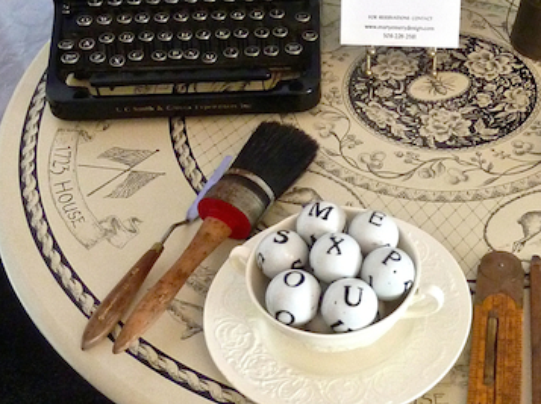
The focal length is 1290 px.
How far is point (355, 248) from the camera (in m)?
1.078
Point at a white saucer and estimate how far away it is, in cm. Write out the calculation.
Pixel: (347, 369)
Edge pixels: (214, 360), (465, 336)
Span in the image = sqrt((465 - 214)^2 + (360 - 336)^2) = 252 px
Real span: about 21.2 cm
Distance from the camera = focal length * real span / span in the image = 1290 * 21.2 / 252 = 108.5 cm
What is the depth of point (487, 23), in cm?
148.9
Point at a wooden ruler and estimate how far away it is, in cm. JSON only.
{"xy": [496, 344], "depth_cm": 111.8}
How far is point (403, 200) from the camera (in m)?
1.256
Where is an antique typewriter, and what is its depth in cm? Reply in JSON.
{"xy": [188, 15], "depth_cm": 134.7}
